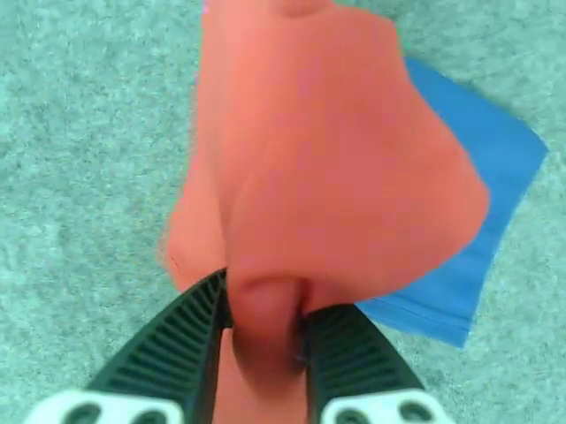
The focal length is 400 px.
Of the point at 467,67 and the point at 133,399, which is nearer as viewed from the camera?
the point at 133,399

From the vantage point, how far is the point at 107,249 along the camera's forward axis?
258 millimetres

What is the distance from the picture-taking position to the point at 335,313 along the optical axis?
0.109 meters

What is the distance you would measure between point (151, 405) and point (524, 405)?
32.1cm

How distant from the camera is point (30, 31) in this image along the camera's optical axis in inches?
9.66

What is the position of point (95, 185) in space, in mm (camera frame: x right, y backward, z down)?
(-124, -254, -17)

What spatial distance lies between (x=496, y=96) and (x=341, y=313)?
0.793ft

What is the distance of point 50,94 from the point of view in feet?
0.816

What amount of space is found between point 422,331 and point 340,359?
200mm

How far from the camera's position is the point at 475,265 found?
258 mm

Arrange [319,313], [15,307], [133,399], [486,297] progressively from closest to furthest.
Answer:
[133,399], [319,313], [15,307], [486,297]

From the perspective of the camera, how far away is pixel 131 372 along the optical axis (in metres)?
0.083

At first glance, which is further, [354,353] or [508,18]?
[508,18]

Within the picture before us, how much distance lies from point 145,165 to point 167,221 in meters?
0.038

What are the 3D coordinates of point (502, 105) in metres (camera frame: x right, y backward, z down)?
(0.149, -0.282, -0.076)

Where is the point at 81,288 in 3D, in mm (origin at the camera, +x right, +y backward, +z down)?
(-135, -258, 49)

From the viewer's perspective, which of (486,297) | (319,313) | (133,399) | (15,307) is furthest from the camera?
(486,297)

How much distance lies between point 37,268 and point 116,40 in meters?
0.153

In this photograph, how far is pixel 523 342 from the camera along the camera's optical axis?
29.8cm

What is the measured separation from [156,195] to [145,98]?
6.2 cm

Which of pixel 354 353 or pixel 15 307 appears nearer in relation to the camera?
pixel 354 353

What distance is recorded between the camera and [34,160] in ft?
0.818

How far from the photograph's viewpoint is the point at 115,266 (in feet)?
0.851
